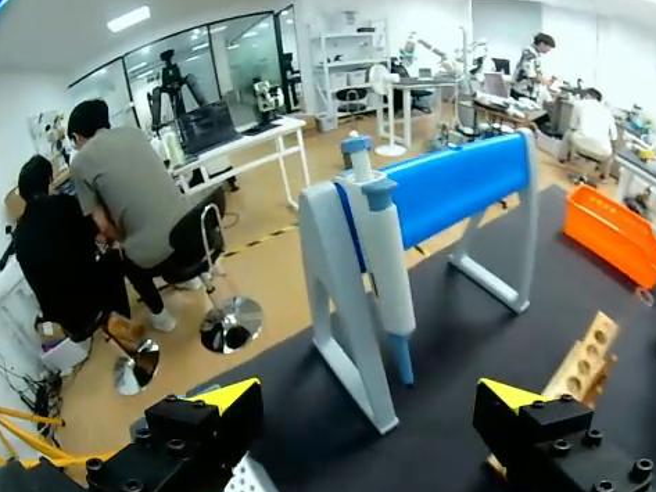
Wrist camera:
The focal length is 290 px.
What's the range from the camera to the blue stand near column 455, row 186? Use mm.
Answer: 245mm
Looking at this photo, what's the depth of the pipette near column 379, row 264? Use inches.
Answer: 7.6in
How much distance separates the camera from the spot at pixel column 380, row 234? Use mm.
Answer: 183mm
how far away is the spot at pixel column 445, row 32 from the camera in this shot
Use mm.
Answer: 3807mm
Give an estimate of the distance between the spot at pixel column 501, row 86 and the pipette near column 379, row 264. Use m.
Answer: 2.476m
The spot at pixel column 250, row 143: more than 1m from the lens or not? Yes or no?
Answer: Yes
